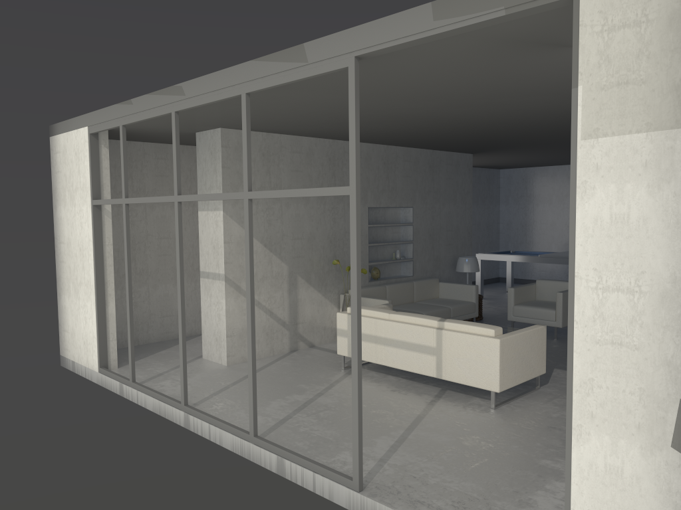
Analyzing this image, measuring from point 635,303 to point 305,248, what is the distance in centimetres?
496

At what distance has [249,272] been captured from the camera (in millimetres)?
4059

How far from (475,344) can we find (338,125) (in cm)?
264

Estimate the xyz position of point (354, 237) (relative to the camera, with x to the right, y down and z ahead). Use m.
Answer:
(0.08, -0.10, 3.31)

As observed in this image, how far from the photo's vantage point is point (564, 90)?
437cm

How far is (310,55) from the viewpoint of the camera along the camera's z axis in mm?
3472

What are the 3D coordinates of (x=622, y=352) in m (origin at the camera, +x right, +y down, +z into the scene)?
(1.10, 0.38, 2.29)

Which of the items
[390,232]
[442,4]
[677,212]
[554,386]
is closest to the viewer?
[677,212]

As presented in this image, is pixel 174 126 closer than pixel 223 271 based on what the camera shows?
Yes

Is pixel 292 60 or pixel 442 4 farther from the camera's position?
pixel 292 60

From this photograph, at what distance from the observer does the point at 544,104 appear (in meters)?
4.94

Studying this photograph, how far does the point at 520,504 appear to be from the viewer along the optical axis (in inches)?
128

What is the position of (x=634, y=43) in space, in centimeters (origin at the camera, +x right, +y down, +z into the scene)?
(109, -79, 219)

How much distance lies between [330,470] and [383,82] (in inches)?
100

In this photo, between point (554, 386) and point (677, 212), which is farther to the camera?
point (554, 386)

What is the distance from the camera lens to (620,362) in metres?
2.30

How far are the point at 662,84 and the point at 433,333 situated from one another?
3.32m

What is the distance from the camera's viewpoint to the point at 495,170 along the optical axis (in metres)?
12.8

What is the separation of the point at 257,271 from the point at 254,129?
153 centimetres

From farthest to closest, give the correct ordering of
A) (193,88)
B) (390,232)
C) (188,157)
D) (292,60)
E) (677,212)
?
1. (390,232)
2. (188,157)
3. (193,88)
4. (292,60)
5. (677,212)

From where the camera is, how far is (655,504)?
7.34 feet

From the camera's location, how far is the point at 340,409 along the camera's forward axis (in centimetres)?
485

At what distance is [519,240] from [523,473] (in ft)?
31.6
